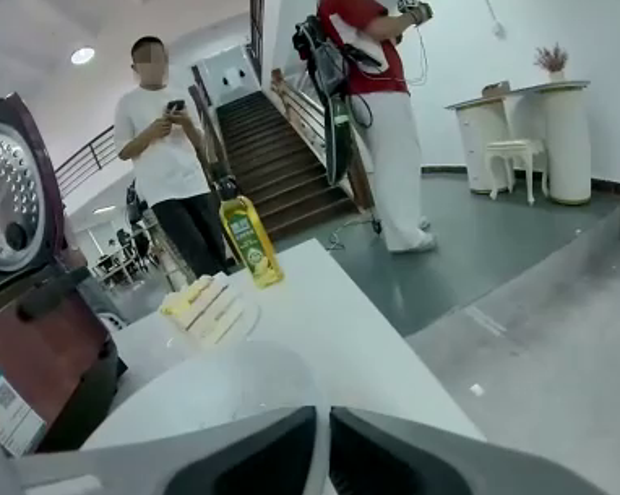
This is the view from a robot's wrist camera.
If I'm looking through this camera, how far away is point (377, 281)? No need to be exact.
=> About 4 feet
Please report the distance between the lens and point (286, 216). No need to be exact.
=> About 9 feet
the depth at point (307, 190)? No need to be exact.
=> About 9 feet
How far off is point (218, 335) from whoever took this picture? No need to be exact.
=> About 1 foot
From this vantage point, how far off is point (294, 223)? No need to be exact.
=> About 8 feet
